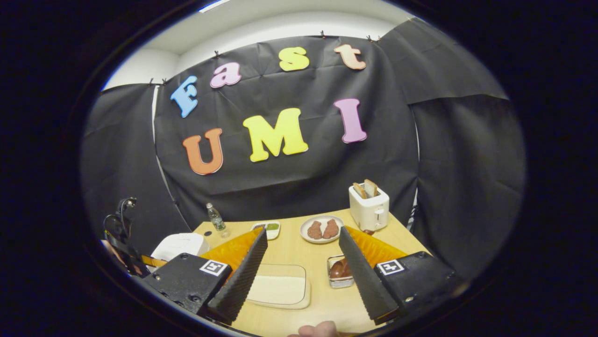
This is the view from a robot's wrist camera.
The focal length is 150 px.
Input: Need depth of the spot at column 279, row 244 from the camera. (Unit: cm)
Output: 55.5
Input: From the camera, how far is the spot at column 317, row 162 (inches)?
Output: 33.4
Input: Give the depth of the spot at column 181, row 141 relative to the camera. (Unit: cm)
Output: 75.1
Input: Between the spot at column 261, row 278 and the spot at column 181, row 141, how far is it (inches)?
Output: 39.0
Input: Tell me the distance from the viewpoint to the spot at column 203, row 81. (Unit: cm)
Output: 69.5
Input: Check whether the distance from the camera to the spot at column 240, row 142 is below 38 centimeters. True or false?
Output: False
